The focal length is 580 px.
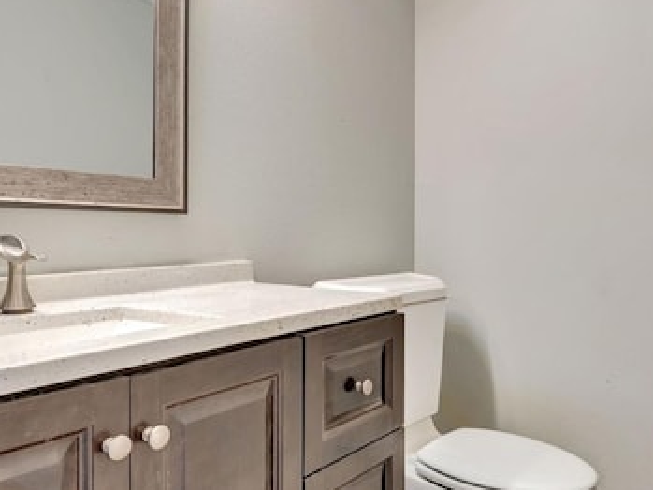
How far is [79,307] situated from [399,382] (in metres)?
0.63

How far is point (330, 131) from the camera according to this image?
6.11ft

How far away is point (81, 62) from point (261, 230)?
593 millimetres

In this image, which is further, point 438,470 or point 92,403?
point 438,470

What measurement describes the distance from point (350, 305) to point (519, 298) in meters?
1.08

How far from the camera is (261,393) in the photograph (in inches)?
36.5

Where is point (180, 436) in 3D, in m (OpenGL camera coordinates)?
(-0.19, -0.26, -0.83)

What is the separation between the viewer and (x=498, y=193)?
6.56 feet

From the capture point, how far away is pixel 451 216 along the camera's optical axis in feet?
6.97

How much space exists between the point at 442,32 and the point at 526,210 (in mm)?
760

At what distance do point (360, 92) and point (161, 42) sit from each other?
760 mm

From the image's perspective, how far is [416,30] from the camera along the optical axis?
86.9 inches

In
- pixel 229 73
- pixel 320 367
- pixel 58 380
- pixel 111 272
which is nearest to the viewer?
pixel 58 380

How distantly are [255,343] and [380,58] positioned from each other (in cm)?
143

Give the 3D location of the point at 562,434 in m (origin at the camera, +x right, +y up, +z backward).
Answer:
(0.79, -0.64, -1.87)

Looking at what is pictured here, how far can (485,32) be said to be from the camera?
2.02 meters

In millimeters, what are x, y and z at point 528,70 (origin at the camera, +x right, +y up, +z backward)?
(702, 608, -1915)

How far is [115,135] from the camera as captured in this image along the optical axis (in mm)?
1345

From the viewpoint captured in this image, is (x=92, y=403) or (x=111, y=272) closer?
(x=92, y=403)

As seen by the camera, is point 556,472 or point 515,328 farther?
point 515,328

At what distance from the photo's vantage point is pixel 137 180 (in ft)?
4.48

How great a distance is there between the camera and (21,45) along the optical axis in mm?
1213

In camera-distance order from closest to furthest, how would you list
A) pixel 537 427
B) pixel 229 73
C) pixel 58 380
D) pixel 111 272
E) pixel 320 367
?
pixel 58 380 → pixel 320 367 → pixel 111 272 → pixel 229 73 → pixel 537 427
